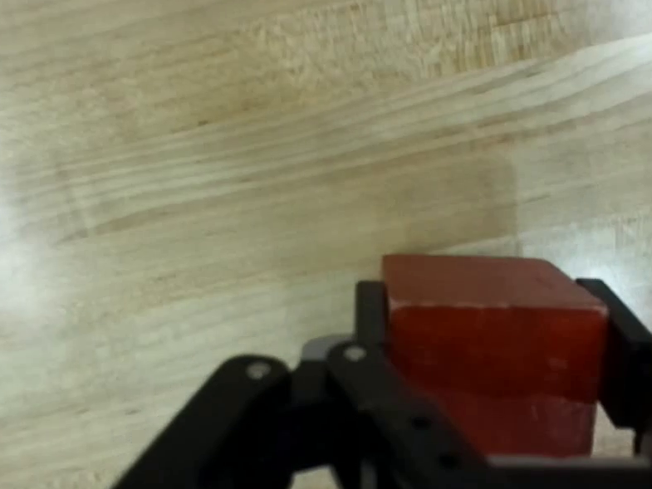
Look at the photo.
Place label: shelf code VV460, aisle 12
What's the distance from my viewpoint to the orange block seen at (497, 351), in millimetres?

139 mm

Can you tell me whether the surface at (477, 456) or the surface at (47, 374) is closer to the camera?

the surface at (477, 456)

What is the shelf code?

The shelf code is VV460.

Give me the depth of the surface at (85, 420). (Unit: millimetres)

210 mm

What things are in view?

Red block, black gripper, wooden surface

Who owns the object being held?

I can't tell who owns it from the photo.

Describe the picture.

A black gripper holds a red block over a light wood-grain surface.

